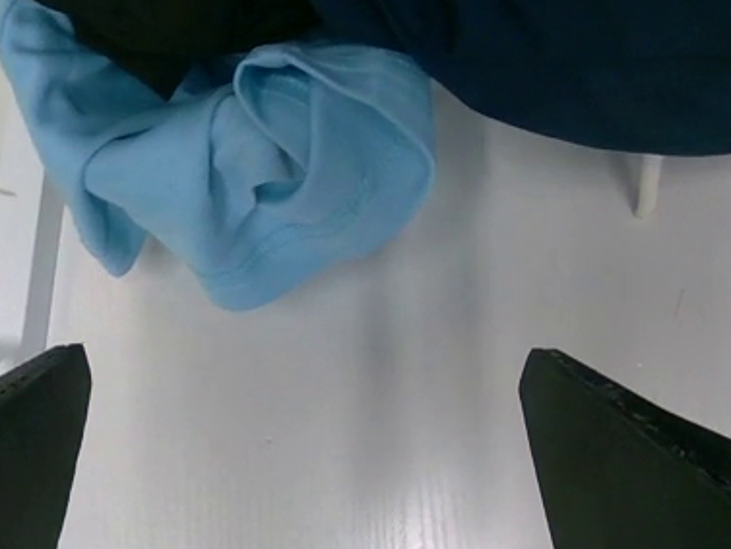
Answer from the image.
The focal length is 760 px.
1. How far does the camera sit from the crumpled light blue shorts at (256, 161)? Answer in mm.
That's 242 millimeters.
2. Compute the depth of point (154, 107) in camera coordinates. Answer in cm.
Roughly 29.1 centimeters from the viewpoint.
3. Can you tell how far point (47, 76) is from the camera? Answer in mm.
Looks like 274 millimeters.
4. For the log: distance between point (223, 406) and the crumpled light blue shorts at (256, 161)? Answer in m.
Roughly 0.152 meters.
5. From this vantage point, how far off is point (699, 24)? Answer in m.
0.226 meters or so.
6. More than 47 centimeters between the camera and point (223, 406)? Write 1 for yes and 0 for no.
0
